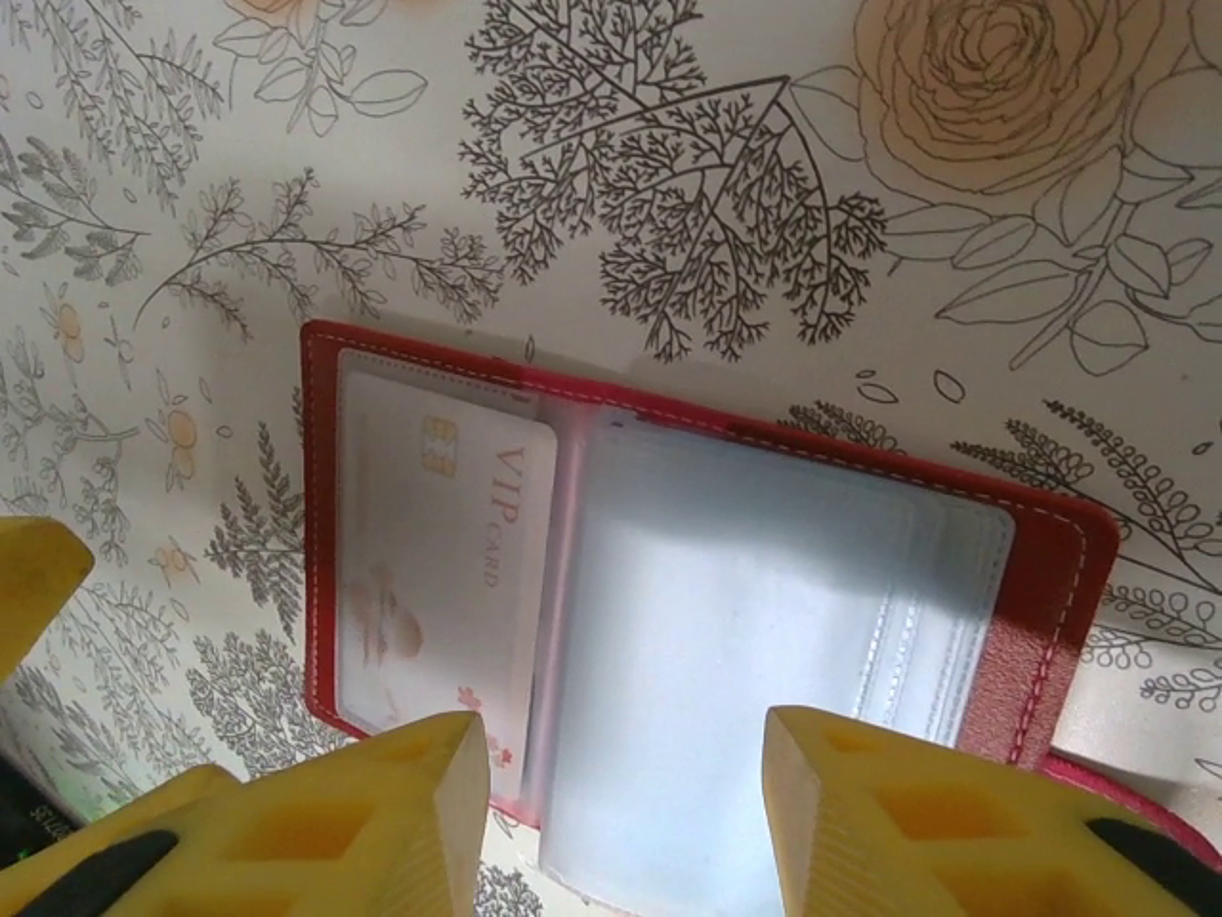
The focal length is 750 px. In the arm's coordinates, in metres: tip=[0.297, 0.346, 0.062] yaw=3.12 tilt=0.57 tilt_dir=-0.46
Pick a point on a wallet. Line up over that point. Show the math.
Wallet: pixel (608, 568)
Where the gripper would land: (740, 623)
Error right in the image ~ -0.025 m
Error up in the image ~ 0.005 m
Image right, in the arm's axes = (cos(yaw), sin(yaw)) = (cos(3.12), sin(3.12)) = (-1.000, 0.022)
Image up, in the arm's axes = (-sin(yaw), cos(yaw)) = (-0.022, -1.000)
Move = error right * image right + error up * image up = -0.025 * (-1.000, 0.022) + 0.005 * (-0.022, -1.000) = (0.025, -0.006) m
Target = tip + move = (0.297, 0.346) + (0.025, -0.006) = (0.322, 0.340) m
Distance to move = sqrt(0.025**2 + (-0.006)**2) = 0.026 m
Lined up before moving (within 0.02 m)? 0.026 >= 0.02, so no
